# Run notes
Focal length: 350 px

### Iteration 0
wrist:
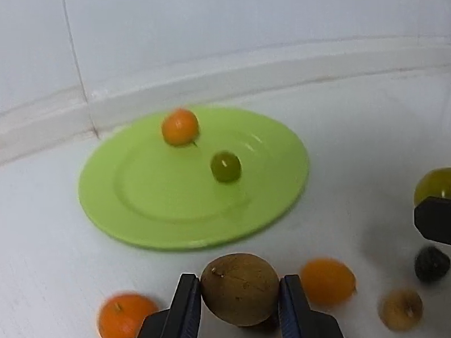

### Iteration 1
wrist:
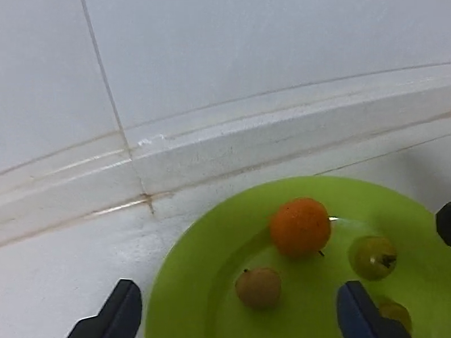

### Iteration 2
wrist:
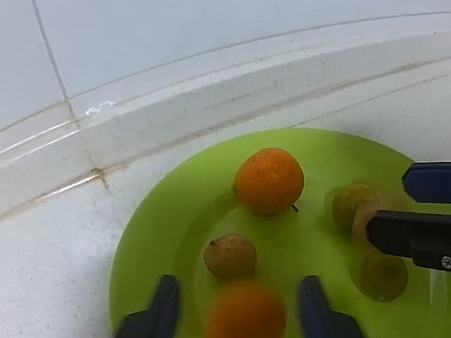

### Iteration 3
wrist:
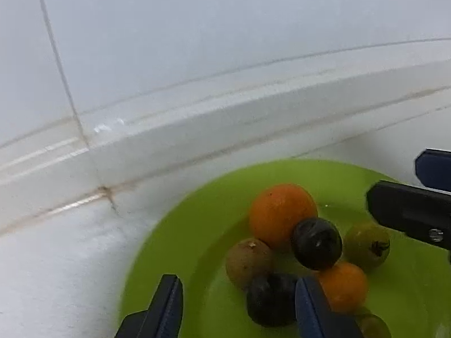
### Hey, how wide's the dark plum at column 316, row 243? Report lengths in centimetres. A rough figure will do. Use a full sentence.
The span of the dark plum at column 316, row 243 from edge to edge is 3 cm.

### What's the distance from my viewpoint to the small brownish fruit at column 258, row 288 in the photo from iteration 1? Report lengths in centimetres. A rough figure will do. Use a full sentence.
By my estimate, the small brownish fruit at column 258, row 288 in the photo from iteration 1 is 20 cm from the camera.

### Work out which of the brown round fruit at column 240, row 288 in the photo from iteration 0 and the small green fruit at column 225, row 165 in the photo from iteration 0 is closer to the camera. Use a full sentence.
In the comparison between the brown round fruit at column 240, row 288 in the photo from iteration 0 and the small green fruit at column 225, row 165 in the photo from iteration 0, the closer to the camera is the brown round fruit.

